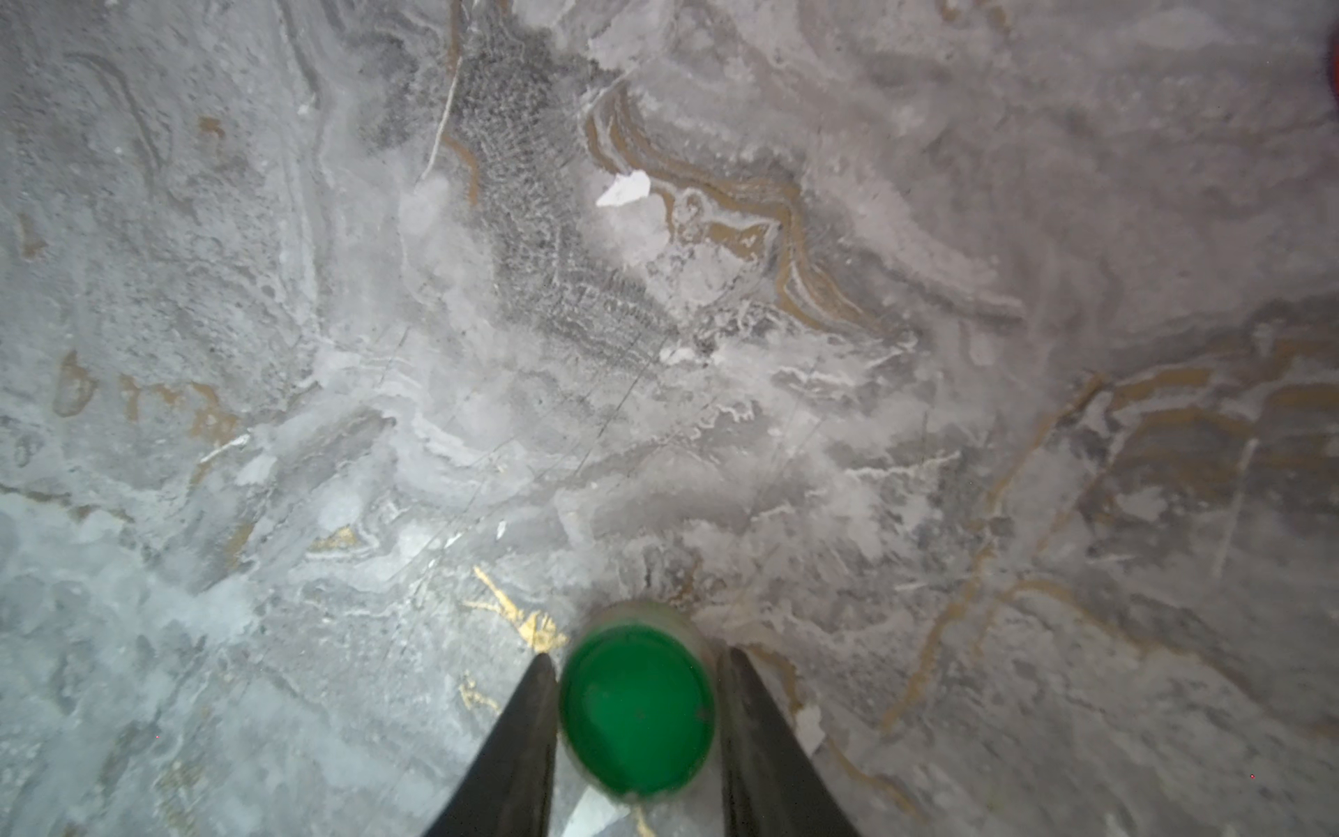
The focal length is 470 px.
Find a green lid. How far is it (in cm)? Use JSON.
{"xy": [634, 699], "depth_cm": 8.4}
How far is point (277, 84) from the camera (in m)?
0.126
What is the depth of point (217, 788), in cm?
11.5
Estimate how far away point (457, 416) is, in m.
0.113
